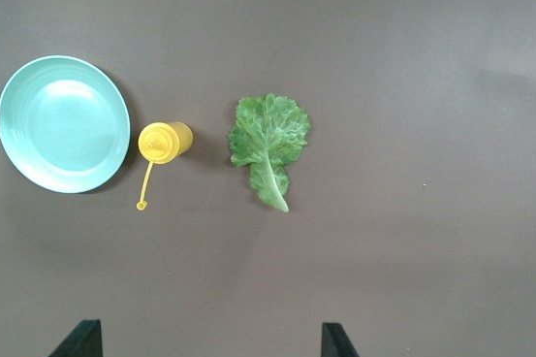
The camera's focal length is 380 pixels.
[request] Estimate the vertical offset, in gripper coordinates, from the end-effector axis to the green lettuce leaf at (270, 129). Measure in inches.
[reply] Up 4.3 in
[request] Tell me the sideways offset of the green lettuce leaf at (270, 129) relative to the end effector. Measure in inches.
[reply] Right 2.4 in
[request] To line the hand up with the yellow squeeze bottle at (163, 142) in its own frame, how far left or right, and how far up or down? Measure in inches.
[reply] Left 2.9 in and up 3.5 in
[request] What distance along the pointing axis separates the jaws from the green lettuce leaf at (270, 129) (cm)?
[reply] Around 39.9 cm
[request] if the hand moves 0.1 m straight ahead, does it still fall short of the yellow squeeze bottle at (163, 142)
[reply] Yes
